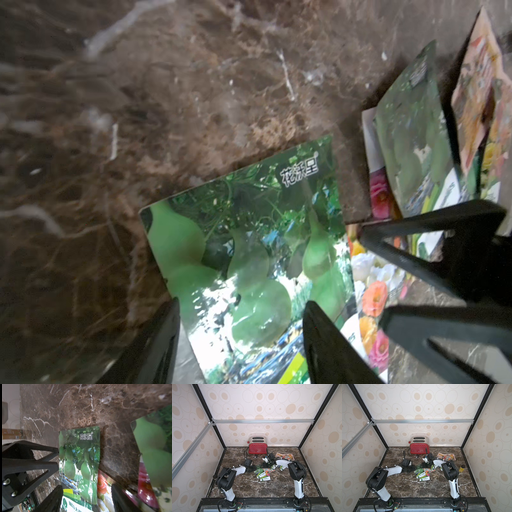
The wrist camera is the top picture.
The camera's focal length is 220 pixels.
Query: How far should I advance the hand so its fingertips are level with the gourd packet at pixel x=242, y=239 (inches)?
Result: 1.0 in
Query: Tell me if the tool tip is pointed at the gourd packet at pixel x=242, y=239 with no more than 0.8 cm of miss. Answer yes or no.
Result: no
